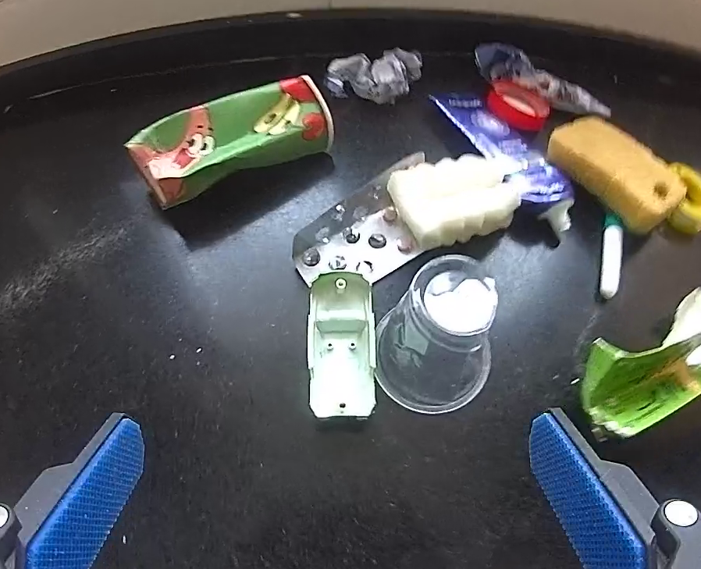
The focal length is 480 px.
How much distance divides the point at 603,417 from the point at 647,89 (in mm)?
340

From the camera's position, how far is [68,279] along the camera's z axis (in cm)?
26.9

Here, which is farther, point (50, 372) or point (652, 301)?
point (652, 301)

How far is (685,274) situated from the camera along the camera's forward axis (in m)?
0.276

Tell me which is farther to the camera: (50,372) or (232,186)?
(232,186)

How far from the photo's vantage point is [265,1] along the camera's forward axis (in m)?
0.337

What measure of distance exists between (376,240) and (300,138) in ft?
0.261

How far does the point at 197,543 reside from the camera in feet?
0.657

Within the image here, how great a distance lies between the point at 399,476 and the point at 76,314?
206mm

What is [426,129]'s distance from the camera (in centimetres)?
33.1

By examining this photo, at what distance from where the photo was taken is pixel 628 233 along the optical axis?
11.45 inches

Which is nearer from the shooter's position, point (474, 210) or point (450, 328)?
point (450, 328)

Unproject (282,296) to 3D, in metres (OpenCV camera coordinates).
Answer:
(-0.037, 0.006, 0.265)

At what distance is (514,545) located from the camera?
201 mm

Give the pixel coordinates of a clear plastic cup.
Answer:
[435,344]

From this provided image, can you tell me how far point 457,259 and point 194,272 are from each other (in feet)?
0.503

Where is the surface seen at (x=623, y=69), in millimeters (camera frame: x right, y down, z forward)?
(263, -205, 375)

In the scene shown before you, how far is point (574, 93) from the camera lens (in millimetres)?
329
